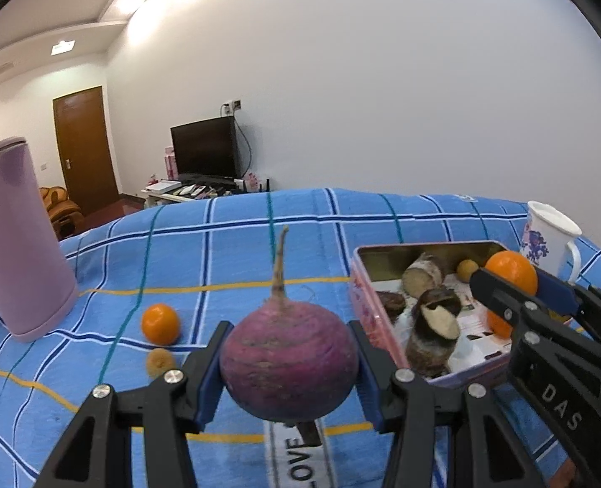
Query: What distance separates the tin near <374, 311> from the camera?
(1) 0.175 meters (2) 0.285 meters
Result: 1
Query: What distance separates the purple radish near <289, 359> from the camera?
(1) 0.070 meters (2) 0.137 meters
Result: 1
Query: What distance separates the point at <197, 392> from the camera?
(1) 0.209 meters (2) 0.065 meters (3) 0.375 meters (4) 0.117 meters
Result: 2
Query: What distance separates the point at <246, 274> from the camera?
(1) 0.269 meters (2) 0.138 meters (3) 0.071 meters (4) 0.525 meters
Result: 1
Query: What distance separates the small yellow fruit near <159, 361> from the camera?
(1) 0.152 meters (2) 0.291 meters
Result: 1
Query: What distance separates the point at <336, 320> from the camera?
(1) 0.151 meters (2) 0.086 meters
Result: 2
